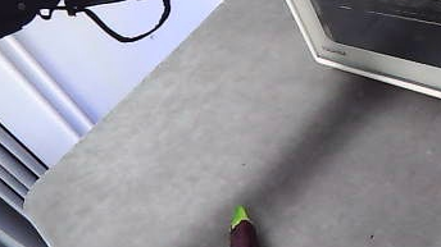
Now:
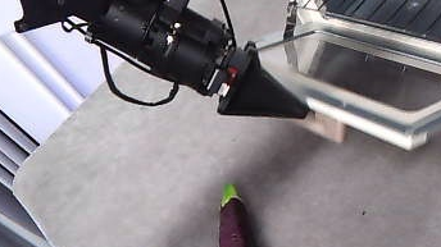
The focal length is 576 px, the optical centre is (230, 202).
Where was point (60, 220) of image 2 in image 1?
[71, 240]
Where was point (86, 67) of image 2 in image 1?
[95, 93]
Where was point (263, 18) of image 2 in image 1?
[273, 47]
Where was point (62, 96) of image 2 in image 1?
[71, 121]
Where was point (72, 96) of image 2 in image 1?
[82, 122]
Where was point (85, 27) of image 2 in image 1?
moved
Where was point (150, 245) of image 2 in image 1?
out of view
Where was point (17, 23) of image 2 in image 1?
moved
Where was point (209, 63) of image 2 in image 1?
moved
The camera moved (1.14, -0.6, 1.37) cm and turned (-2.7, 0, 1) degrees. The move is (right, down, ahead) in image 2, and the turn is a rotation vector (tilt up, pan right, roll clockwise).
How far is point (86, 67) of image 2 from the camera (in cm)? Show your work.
In image 1: (95, 93)
Lens distortion: small
With the camera's turn undone = (95, 93) rotated by (2.7, 0, -1) degrees = (92, 67)
Shift in x = 92 − 86 = 6 px, too small to triangulate
Depth by eye ≈ 158.0 cm
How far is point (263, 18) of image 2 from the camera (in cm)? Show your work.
In image 1: (273, 47)
Lens distortion: small
With the camera's turn undone = (273, 47) rotated by (2.7, 0, -1) degrees = (271, 17)
Shift in x = 271 − 263 = 8 px, too small to triangulate
Depth by eye ≈ 82.5 cm
